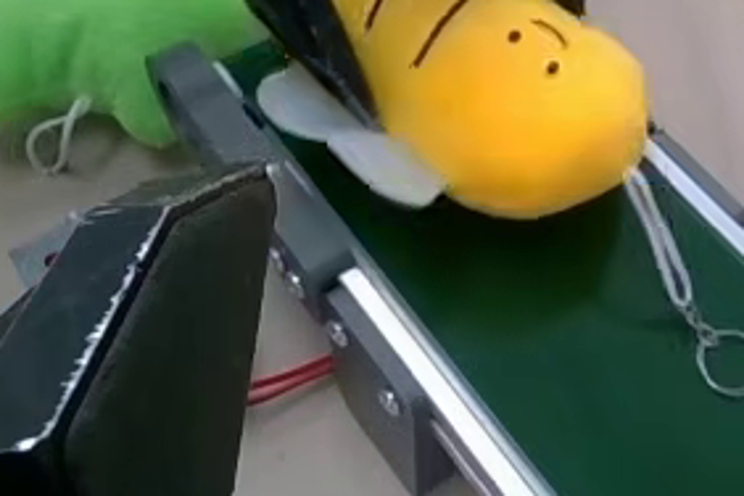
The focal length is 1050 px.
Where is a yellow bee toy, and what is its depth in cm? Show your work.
Position in the image: (478, 72)
Endpoints: (334, 3), (614, 188)
Size in pixels = √((614 − 334)² + (188 − 3)²) = 336 px
True size ≈ 8.9 cm
Depth = focal length × true size ÷ size in pixels = 1050 × 8.9 ÷ 336 = 27.8 cm
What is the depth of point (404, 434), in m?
0.263
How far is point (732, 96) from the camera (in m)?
0.399
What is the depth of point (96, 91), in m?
0.329
